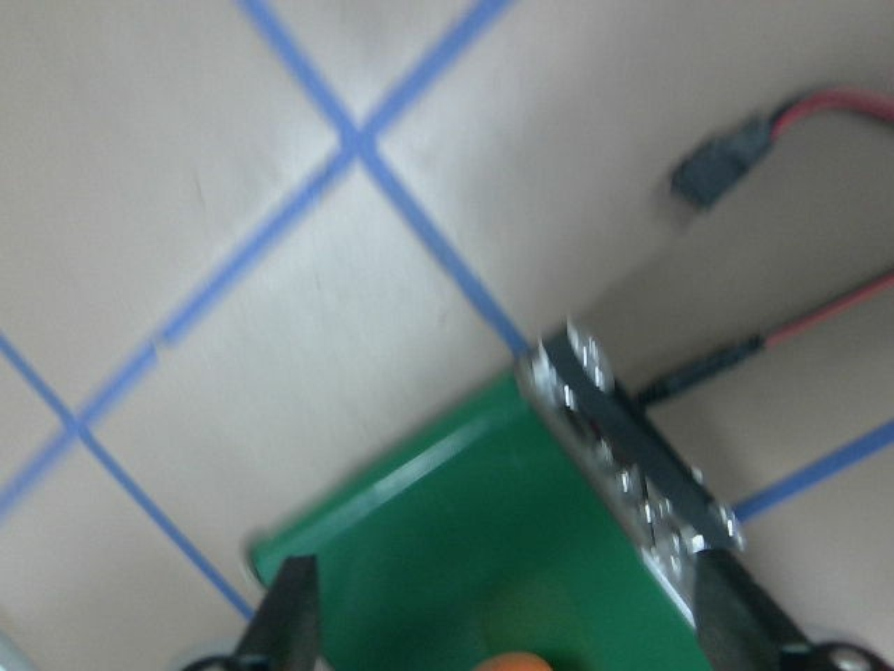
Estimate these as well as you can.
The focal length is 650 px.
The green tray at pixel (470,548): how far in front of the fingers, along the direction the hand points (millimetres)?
about 92mm
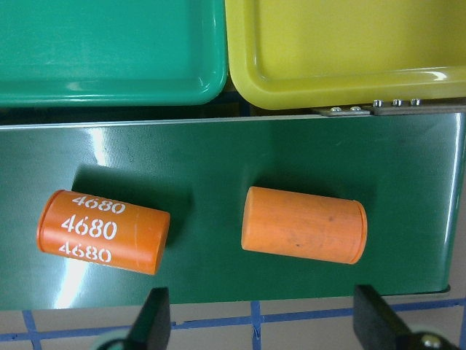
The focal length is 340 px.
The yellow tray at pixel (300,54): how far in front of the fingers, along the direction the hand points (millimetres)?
about 152mm
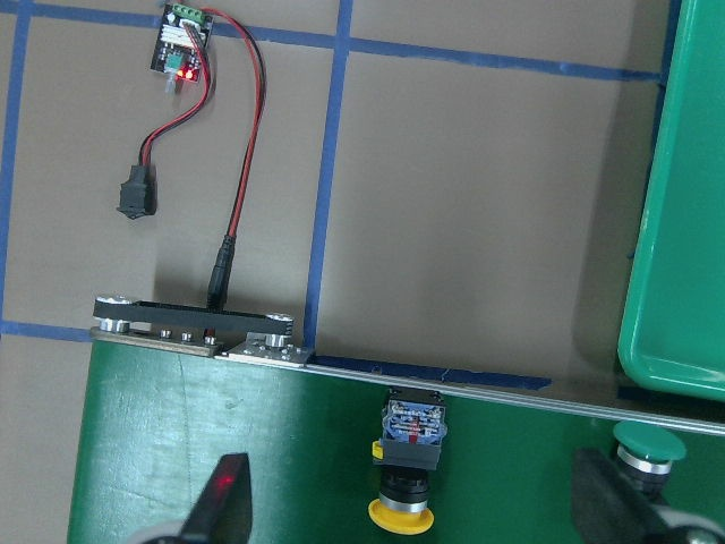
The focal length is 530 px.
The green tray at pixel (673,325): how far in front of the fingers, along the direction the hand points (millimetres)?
about 237mm
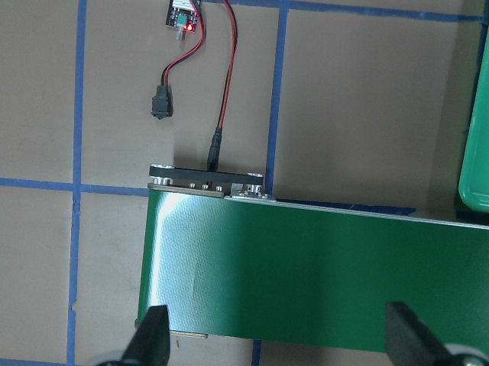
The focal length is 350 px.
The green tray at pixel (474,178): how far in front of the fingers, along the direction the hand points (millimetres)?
about 280mm
